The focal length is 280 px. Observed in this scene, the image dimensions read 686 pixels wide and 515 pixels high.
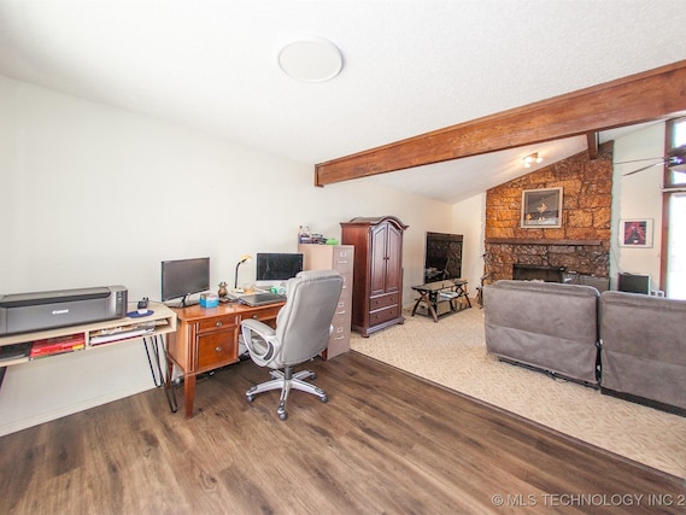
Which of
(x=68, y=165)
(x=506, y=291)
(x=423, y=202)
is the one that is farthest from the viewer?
(x=423, y=202)

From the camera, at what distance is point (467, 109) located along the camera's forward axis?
2.22m

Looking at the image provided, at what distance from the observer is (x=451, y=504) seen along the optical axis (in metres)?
1.48

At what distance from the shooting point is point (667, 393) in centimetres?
235

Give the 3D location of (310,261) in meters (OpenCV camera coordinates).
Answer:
(-0.43, 0.04, 3.42)

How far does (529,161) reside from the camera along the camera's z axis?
17.3ft

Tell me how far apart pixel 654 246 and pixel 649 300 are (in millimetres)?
4014

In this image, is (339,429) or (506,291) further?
(506,291)

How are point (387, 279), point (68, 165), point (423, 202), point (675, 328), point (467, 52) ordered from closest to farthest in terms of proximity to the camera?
1. point (467, 52)
2. point (68, 165)
3. point (675, 328)
4. point (387, 279)
5. point (423, 202)

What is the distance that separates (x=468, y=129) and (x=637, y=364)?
2398 mm

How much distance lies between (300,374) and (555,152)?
235 inches

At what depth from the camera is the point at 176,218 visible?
2463mm

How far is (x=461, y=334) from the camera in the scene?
163 inches

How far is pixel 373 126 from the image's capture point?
8.31 ft

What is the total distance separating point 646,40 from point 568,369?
2.58m

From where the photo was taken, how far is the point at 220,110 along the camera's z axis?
218cm

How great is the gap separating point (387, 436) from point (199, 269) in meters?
2.02

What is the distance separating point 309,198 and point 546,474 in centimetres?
334

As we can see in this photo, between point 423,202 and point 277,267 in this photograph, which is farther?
point 423,202

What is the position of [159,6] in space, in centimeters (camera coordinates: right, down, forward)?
(-83, -113, 120)

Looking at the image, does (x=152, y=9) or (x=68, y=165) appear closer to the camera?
(x=152, y=9)

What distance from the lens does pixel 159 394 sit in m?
2.26

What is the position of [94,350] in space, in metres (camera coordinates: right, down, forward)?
(-1.96, 0.73, 2.05)
